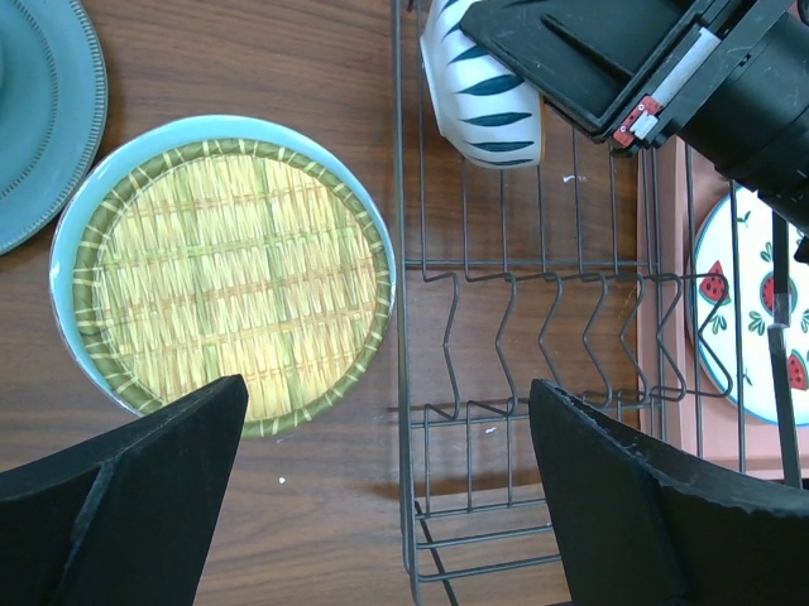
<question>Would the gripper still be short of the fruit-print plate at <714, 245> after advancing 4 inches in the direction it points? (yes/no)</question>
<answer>yes</answer>
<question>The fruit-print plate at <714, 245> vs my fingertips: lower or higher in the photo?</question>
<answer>higher</answer>
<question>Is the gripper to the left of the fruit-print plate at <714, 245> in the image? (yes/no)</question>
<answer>yes</answer>
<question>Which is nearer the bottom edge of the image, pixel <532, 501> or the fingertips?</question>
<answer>pixel <532, 501></answer>
